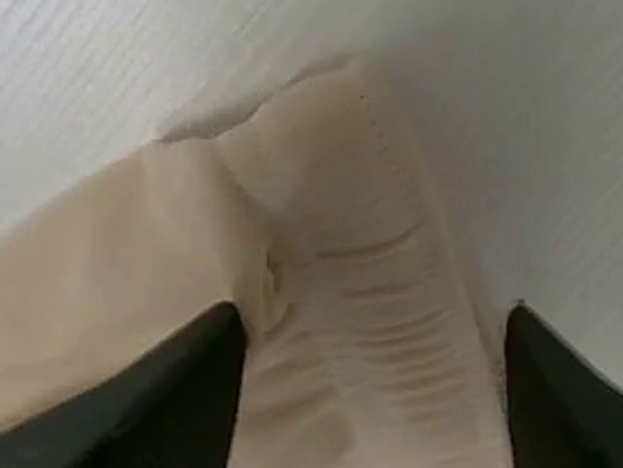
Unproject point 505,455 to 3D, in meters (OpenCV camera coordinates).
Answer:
(0.045, 0.051, 0.203)

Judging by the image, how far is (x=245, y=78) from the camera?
173 millimetres

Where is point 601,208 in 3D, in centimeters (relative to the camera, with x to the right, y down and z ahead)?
(6.1, -0.5, 18.4)

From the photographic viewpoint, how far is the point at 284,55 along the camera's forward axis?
0.561ft

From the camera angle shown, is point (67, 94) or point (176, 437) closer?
point (176, 437)

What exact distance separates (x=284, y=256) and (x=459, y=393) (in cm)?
5.3

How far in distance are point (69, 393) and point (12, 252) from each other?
0.031 m

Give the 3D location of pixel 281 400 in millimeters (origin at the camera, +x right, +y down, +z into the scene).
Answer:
(-6, 36, 196)

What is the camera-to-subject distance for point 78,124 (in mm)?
178

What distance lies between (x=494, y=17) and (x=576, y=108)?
2.6 cm

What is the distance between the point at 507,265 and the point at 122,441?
117mm

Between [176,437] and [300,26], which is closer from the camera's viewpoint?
[176,437]

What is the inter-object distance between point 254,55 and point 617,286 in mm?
93

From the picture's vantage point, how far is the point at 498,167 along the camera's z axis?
0.592ft

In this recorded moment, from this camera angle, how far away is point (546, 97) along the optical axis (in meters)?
0.174

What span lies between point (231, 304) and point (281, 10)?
2.19 inches

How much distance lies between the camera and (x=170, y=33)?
0.557 feet

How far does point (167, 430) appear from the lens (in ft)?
0.343

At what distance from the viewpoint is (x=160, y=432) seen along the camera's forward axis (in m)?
0.101

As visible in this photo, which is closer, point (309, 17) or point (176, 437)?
point (176, 437)

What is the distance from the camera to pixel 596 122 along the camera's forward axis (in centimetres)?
17.6
